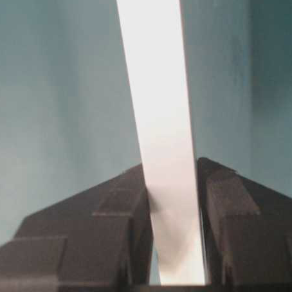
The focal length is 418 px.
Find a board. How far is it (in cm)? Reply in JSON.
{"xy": [154, 80], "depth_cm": 11.0}
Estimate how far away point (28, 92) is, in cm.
31.4
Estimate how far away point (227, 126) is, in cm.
32.2
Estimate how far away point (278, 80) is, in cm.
30.4
